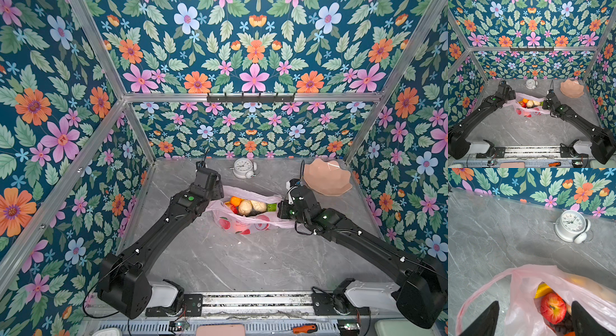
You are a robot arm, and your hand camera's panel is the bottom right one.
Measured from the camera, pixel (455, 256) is 0.317 meters away.
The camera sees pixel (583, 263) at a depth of 0.351 meters.
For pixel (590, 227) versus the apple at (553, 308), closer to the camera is the apple at (553, 308).
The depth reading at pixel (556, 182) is 0.372 meters.
